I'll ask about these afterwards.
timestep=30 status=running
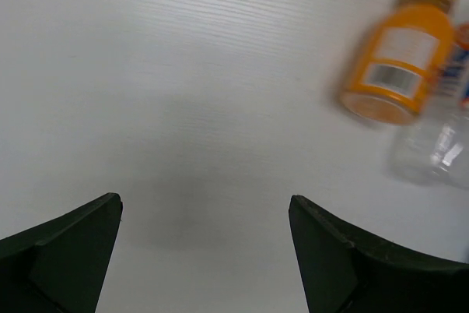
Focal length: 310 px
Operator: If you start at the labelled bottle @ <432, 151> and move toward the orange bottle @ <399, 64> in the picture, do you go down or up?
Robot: up
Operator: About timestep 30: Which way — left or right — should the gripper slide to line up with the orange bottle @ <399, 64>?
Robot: right
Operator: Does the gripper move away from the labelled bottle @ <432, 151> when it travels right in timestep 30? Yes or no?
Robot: no
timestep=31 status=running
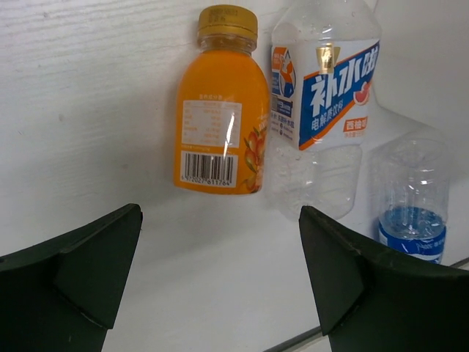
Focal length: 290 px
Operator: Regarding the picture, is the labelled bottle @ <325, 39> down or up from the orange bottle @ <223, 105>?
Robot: up
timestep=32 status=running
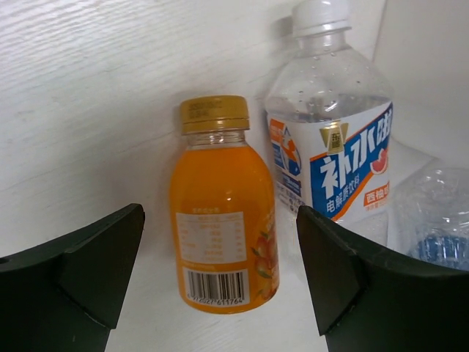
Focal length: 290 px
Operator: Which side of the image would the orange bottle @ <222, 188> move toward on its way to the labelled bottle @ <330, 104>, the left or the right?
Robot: right
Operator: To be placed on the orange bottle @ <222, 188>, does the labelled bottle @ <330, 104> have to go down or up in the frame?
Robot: down
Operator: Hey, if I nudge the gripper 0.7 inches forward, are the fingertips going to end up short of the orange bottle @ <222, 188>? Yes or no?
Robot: no
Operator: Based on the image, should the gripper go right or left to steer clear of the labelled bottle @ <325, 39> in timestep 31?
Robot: left
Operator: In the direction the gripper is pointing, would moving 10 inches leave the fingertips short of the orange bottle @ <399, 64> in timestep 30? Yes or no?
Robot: no
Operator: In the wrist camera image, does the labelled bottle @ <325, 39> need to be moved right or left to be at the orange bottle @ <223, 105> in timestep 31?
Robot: left
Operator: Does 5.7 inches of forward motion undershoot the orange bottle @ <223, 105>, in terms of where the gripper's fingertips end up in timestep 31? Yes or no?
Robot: no
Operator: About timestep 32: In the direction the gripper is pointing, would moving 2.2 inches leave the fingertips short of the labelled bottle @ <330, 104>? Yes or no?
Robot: no
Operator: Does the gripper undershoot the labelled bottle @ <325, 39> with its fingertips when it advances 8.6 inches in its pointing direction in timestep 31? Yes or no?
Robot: no
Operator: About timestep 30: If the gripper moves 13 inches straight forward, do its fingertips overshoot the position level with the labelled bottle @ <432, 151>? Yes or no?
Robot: yes
